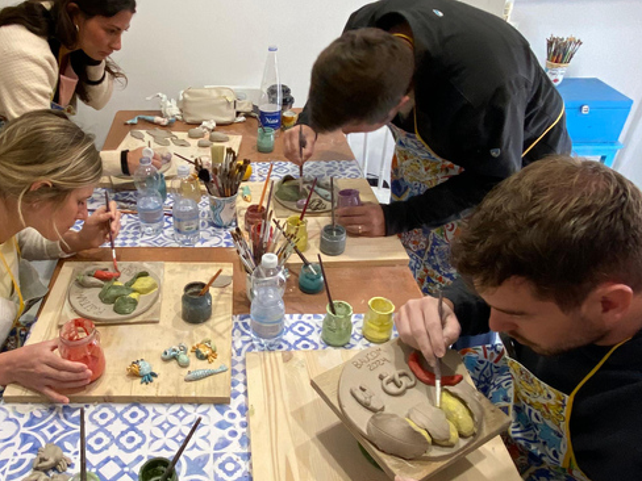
Q: I need to know if the paintbrush located at (438, 359) is closer than 2 m to the camera. Write 1 for yes and 0 for no.
A: 1
Q: distance camera the plastic water bottle located at (267, 298)
Round it.
A: The plastic water bottle located at (267, 298) sits about 1.2 m away.
Q: From where the camera sits, does the spot at (495, 146) lie nearer than the spot at (148, 394)? Write 1 for yes and 0 for no.
A: 0
Q: If I'm looking through this camera, how far away is the spot at (474, 53)? Round it.
A: I'd estimate 1.3 m.
Q: What distance separates the spot at (592, 101) from the camera? Round it.
A: About 2.2 m.
Q: How far would I have to move to get from the paintbrush located at (438, 359) to the plastic water bottle located at (267, 298) in a straight line? Round it.
A: Best guess: 0.3 m.
Q: Estimate the true distance between the spot at (592, 101) and the spot at (148, 394). Round it.
A: 1.9 m
